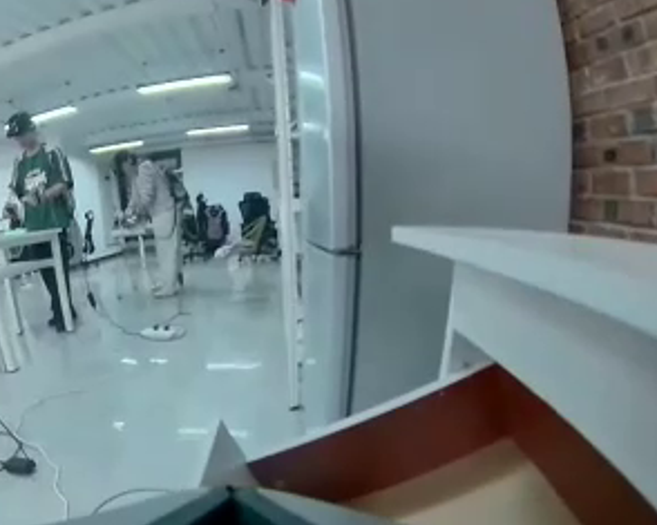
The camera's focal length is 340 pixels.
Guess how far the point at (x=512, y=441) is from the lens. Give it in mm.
Measured from the camera, the point at (x=512, y=441) is 319 mm away.
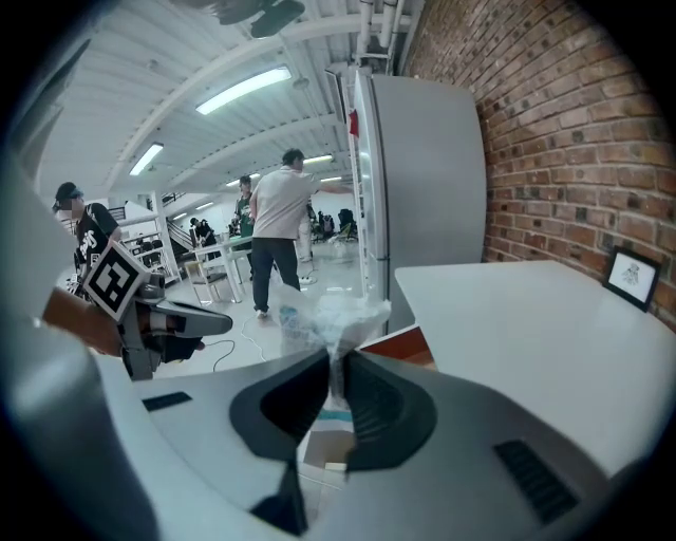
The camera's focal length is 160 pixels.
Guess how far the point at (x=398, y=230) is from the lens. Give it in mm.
Measured from the camera, the point at (x=398, y=230) is 624 mm away.
